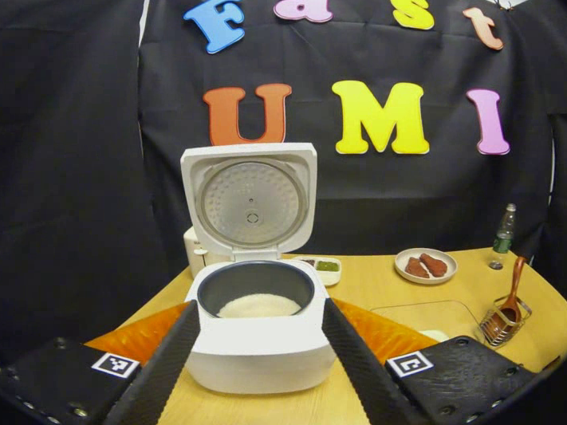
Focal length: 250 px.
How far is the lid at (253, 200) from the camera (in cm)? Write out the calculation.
Actual span ≈ 22.1 cm
Opposite edges: (188, 203), (314, 199)
Span in pixels = √((314 − 188)² + (203 − 199)²) = 126 px
Depth = focal length × actual span ÷ span in pixels = 250 × 22.1 ÷ 126 = 43.8 cm
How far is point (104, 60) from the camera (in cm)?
65.4
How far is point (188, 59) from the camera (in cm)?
80.0
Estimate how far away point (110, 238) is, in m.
0.78
